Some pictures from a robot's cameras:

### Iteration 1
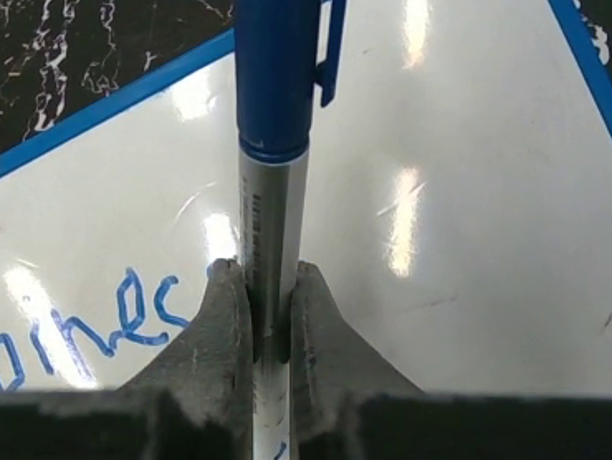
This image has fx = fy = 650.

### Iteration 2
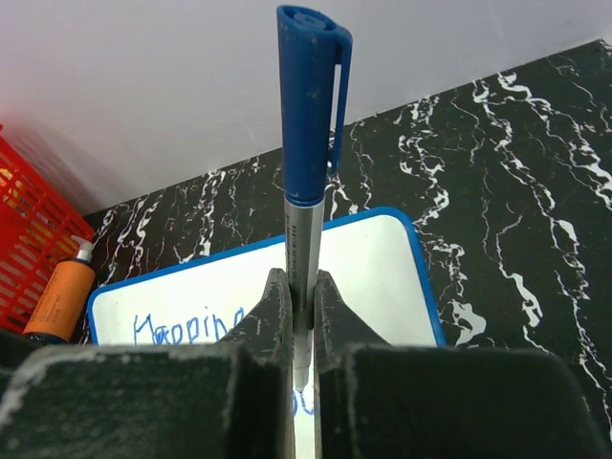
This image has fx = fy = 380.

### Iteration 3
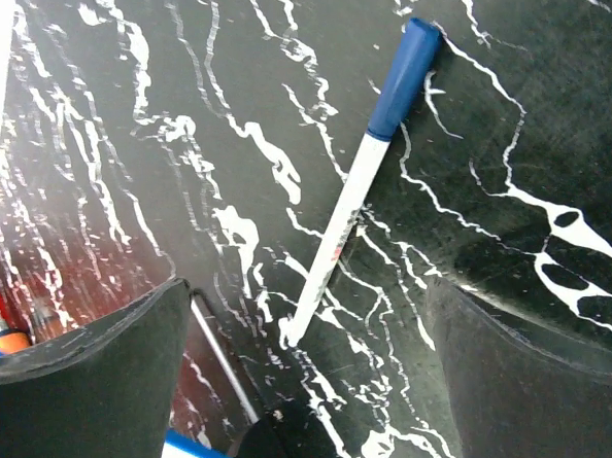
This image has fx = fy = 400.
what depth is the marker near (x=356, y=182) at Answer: 17.4cm
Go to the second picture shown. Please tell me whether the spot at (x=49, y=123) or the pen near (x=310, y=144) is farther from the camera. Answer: the spot at (x=49, y=123)
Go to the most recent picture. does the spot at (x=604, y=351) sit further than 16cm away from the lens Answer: no
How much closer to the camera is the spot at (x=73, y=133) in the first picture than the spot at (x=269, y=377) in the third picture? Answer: 7.3cm
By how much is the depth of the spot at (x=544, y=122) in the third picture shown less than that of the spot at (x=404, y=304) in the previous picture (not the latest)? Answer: 11.9cm
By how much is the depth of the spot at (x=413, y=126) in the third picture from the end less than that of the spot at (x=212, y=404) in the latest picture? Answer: 12.9cm
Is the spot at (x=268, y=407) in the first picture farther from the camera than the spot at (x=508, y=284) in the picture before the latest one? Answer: no
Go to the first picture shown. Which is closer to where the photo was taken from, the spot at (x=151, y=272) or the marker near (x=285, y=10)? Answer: the marker near (x=285, y=10)
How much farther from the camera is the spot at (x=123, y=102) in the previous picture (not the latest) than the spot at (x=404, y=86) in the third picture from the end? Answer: 38.5cm
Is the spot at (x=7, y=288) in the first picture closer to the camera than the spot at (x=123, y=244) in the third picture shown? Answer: yes
